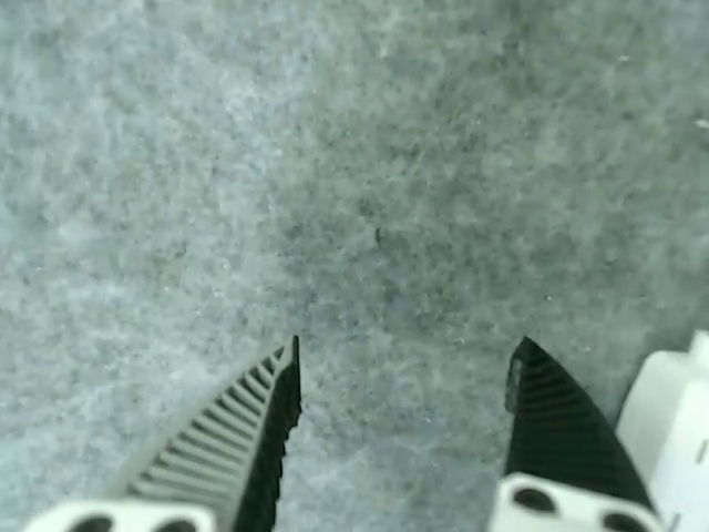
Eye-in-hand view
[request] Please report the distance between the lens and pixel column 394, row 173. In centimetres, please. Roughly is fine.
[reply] ~12 centimetres
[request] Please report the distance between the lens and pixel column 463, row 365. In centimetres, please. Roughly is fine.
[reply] ~14 centimetres
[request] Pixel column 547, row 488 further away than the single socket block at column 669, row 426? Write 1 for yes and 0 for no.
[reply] 0
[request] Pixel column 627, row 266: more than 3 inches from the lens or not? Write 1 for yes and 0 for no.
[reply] 1
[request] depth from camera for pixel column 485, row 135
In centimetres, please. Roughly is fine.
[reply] ~12 centimetres
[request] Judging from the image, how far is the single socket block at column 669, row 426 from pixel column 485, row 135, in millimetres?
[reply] ~85 millimetres
